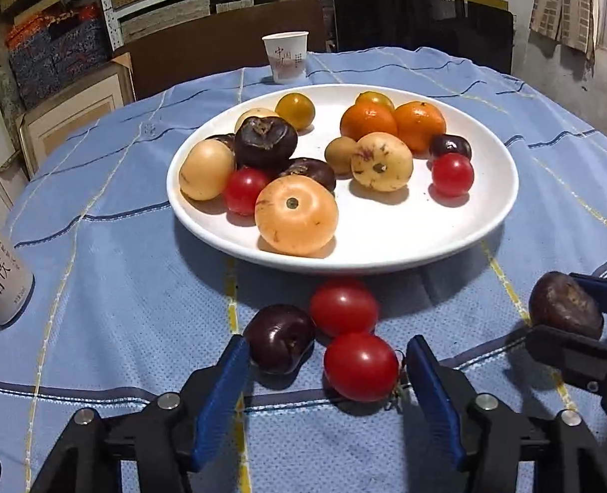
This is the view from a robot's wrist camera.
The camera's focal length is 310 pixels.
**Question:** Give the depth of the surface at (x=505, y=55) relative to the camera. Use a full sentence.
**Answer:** The distance from the camera to the surface at (x=505, y=55) is 114.6 centimetres.

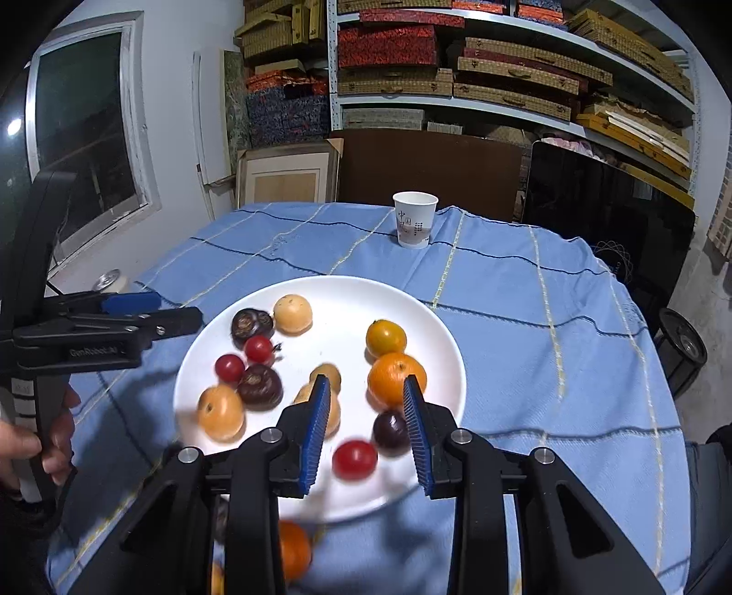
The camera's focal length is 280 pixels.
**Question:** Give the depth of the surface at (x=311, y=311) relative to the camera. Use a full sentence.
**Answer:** The distance from the camera to the surface at (x=311, y=311) is 29.4 centimetres.

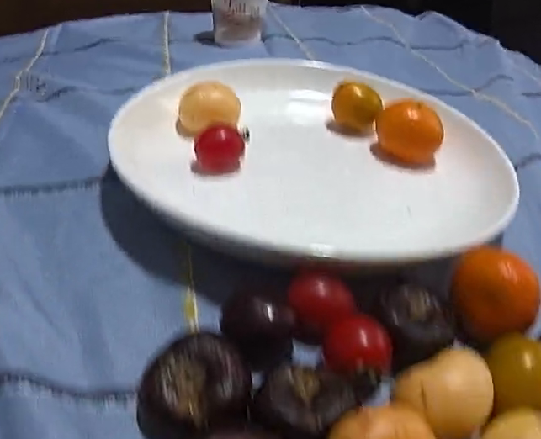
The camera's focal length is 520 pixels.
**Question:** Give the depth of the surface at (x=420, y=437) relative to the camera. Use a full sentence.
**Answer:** The distance from the camera to the surface at (x=420, y=437) is 15.3 centimetres.

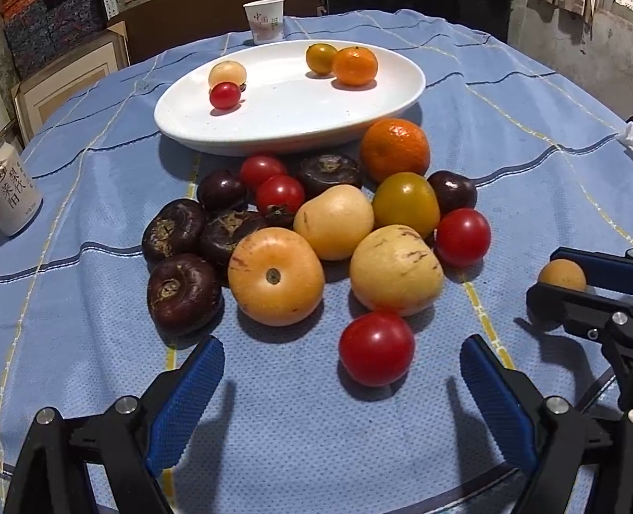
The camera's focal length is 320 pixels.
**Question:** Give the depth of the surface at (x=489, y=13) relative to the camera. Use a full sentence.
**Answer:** The distance from the camera to the surface at (x=489, y=13) is 109.5 centimetres.

